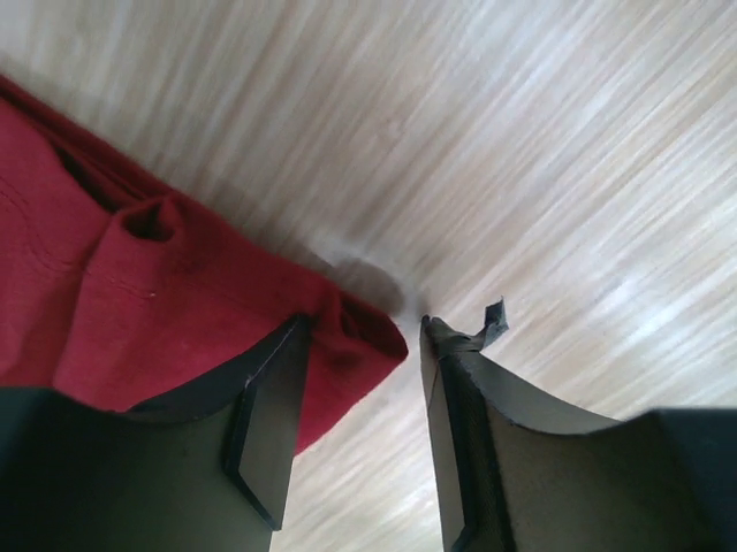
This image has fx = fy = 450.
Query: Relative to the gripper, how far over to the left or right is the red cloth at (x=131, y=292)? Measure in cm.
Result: left: 6.6
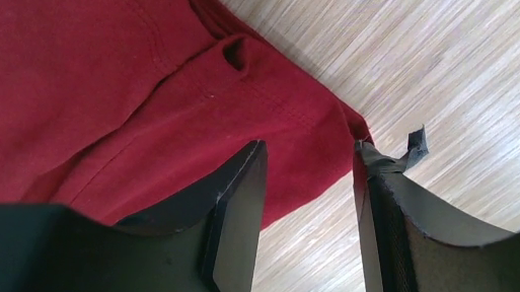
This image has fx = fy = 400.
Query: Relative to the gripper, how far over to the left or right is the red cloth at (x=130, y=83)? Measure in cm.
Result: left: 7.9
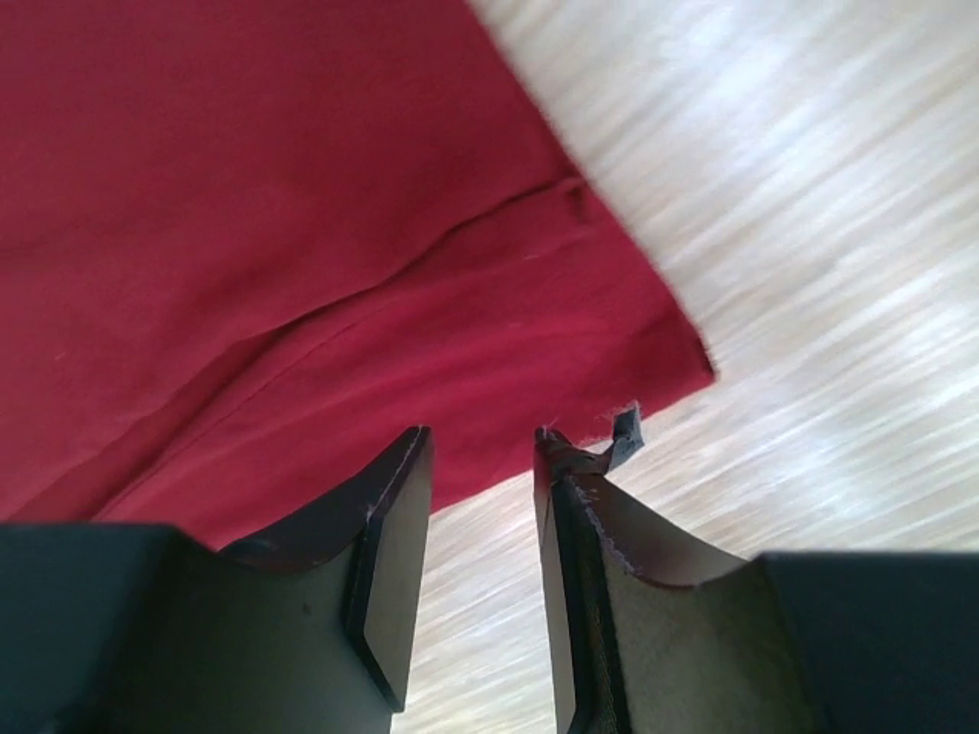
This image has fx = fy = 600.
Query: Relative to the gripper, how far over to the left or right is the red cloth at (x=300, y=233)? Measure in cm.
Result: left: 6.1
